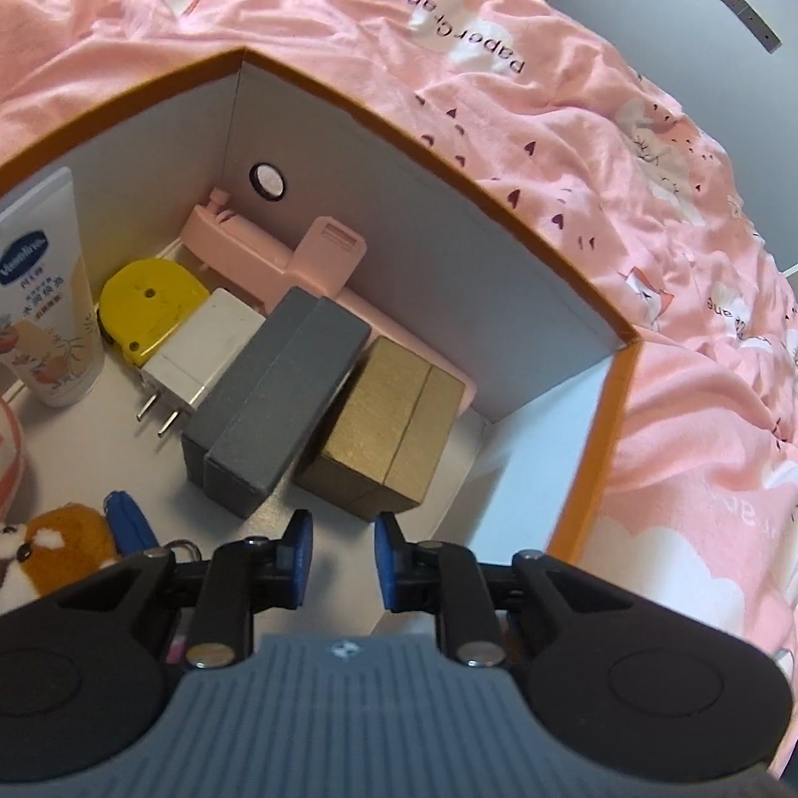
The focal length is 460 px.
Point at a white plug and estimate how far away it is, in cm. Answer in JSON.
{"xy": [202, 356], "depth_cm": 18.8}
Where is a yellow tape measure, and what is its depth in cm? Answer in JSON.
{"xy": [150, 310], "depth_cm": 20.1}
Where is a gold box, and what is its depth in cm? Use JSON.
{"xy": [386, 424], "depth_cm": 16.9}
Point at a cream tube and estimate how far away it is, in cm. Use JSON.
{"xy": [30, 289], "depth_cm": 12.3}
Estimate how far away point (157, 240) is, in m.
0.219
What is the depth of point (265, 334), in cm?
15.7
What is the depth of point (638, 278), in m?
0.347
